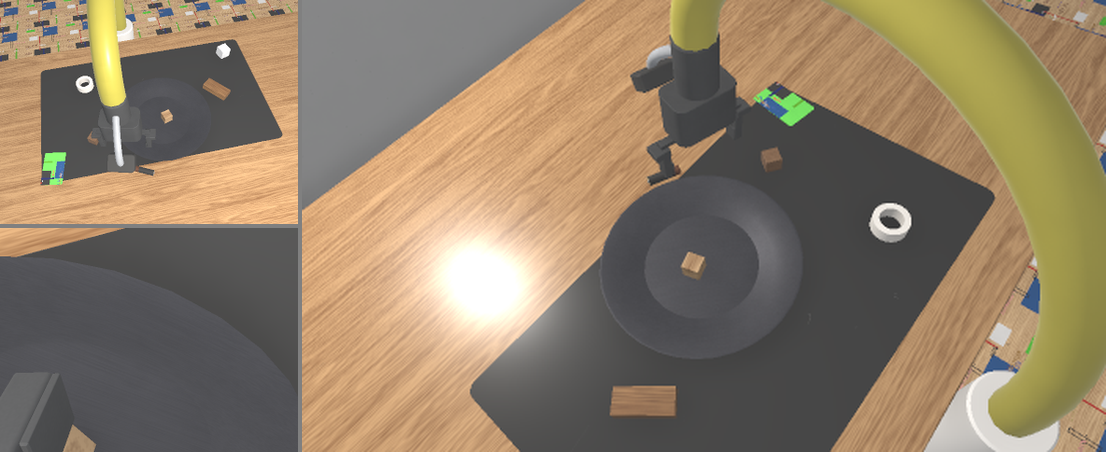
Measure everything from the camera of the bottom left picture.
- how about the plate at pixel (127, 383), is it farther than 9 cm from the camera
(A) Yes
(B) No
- (A)
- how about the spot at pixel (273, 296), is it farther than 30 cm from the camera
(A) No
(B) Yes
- (A)
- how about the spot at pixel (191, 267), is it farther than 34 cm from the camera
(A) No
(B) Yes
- (A)
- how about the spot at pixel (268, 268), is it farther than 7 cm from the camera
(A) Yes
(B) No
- (A)
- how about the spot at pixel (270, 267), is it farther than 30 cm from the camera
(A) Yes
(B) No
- (B)
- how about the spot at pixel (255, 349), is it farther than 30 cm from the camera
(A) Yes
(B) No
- (B)
